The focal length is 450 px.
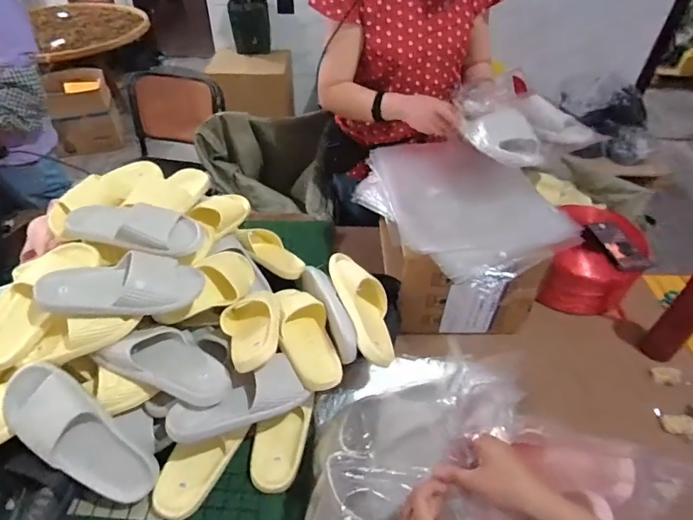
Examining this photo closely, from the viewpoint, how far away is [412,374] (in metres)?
0.891

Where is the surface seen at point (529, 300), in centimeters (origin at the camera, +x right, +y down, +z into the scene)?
(36.0, 8.0, 89.7)

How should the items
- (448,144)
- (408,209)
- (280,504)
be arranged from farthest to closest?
(448,144), (408,209), (280,504)

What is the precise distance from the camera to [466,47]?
3.443ft

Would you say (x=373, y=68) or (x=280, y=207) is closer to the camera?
(x=373, y=68)

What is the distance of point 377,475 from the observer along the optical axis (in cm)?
58.6

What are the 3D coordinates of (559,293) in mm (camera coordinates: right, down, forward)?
(482, 74, 1032)

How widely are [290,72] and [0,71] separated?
4.911 ft

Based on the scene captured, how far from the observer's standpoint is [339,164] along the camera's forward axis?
1.322 m

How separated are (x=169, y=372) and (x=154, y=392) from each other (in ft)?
0.138

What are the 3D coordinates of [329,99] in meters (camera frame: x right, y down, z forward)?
(-0.045, -0.406, 1.123)

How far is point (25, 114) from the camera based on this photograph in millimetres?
1126

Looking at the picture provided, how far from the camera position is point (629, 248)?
978 mm

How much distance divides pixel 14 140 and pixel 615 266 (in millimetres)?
1507

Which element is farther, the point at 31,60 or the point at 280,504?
the point at 31,60

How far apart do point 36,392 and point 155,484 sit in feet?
0.779

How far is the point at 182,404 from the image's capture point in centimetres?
70.5

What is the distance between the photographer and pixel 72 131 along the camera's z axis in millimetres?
2278

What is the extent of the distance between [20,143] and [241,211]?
0.698 metres

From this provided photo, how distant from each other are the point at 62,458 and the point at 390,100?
0.885m

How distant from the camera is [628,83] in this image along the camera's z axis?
2.180 m

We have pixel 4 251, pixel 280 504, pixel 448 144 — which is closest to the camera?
pixel 280 504

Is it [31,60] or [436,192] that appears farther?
[31,60]
